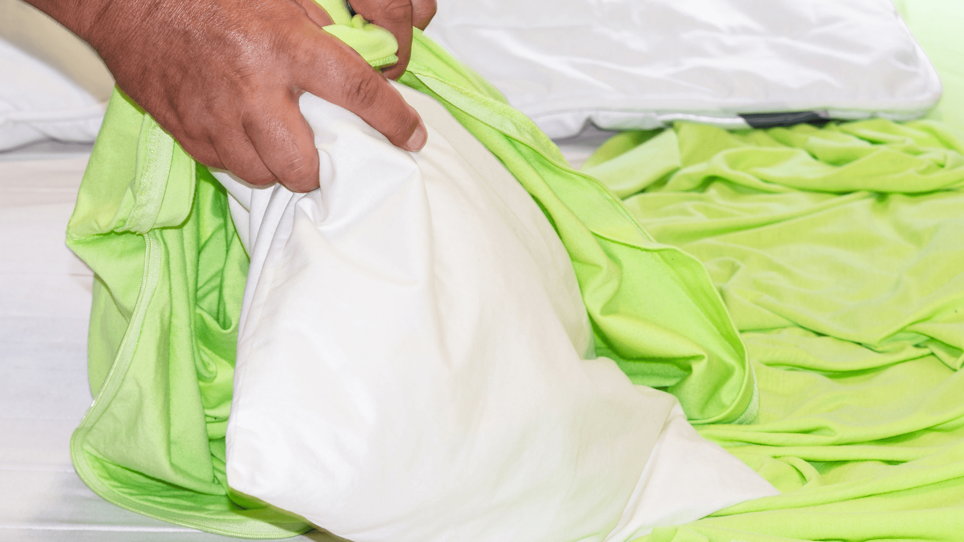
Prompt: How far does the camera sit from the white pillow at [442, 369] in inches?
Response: 33.0

